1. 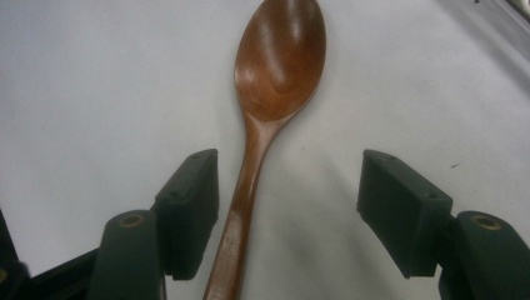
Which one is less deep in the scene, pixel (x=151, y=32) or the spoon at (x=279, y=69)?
the spoon at (x=279, y=69)

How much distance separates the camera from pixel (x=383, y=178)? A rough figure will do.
0.08 m

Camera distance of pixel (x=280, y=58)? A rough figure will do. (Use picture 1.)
0.12 m

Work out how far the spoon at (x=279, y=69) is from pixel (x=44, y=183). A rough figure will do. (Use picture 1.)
0.13 m

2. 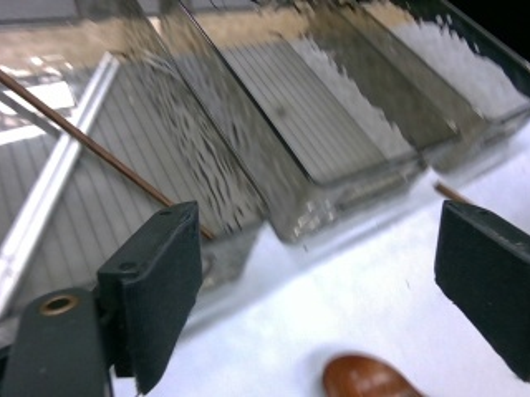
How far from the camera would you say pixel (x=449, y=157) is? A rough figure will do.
0.34 m

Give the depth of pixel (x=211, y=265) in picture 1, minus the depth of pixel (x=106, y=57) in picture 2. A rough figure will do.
-0.22 m

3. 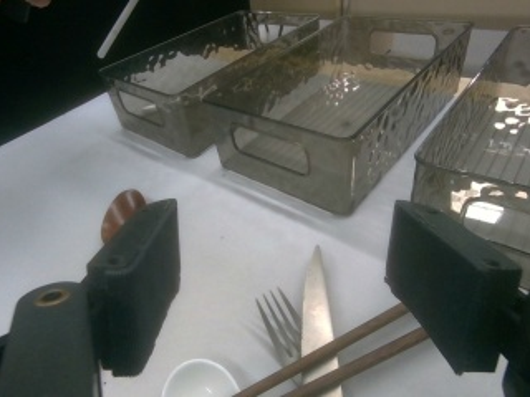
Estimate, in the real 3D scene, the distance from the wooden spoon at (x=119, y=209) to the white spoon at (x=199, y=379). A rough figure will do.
0.17 m

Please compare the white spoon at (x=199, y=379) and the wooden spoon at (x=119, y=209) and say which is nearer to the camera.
the white spoon

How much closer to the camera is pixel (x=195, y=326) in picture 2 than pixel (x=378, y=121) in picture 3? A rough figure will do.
0.04 m

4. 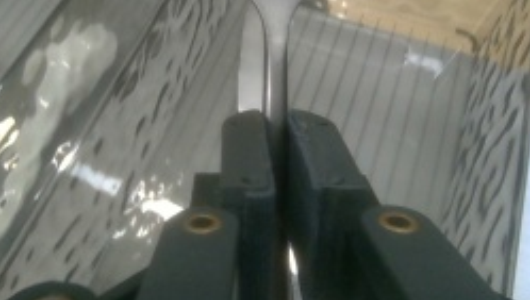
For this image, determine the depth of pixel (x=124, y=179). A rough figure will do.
0.22 m

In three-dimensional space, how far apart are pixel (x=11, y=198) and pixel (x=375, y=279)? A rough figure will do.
0.19 m

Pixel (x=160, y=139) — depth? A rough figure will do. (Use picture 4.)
0.24 m

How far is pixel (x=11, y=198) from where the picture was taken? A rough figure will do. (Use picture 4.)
0.21 m

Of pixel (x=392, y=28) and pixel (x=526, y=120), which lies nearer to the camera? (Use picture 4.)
pixel (x=526, y=120)

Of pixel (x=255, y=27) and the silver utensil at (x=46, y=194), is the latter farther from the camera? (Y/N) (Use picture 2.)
N

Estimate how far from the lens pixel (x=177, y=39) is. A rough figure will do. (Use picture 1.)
0.15 m

